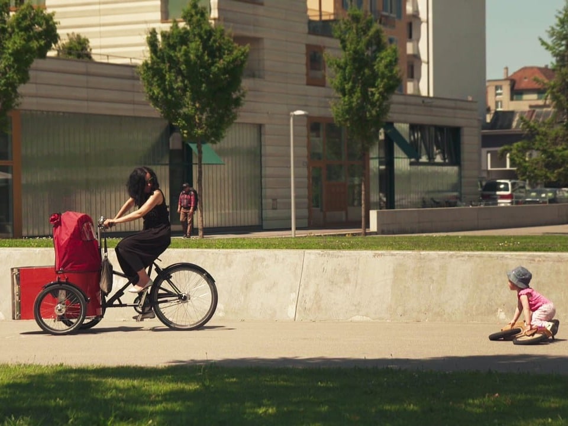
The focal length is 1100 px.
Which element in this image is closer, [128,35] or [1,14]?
[1,14]

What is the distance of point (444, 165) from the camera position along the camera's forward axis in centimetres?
5531

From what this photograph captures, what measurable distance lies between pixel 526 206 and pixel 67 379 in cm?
4140

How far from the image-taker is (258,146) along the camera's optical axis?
43125 millimetres

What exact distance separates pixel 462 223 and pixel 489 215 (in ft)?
6.97

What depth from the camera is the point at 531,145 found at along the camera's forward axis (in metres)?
42.2

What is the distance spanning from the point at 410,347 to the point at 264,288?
3.42 m

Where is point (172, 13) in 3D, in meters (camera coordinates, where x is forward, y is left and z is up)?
(40.41, 4.09, 7.32)

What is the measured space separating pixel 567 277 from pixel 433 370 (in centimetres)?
439

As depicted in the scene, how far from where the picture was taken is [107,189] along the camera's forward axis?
120ft

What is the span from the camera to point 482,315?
12.4m

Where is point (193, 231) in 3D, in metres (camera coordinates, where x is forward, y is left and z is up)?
(39.28, 3.23, -0.66)

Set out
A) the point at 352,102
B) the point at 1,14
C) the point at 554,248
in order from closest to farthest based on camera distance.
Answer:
the point at 554,248 < the point at 1,14 < the point at 352,102

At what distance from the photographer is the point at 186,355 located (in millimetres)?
9375

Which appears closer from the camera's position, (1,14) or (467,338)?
(467,338)

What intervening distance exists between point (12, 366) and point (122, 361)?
0.97m

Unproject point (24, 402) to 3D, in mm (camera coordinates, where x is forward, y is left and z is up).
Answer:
(6566, 1545, -1129)

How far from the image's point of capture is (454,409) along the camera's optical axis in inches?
250

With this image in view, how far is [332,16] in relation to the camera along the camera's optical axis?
4825 cm

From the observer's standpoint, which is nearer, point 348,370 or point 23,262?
point 348,370

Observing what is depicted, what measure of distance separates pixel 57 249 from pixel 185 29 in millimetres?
24042

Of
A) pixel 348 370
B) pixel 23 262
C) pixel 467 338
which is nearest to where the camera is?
pixel 348 370

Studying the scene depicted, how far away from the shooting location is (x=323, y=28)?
46.8 m
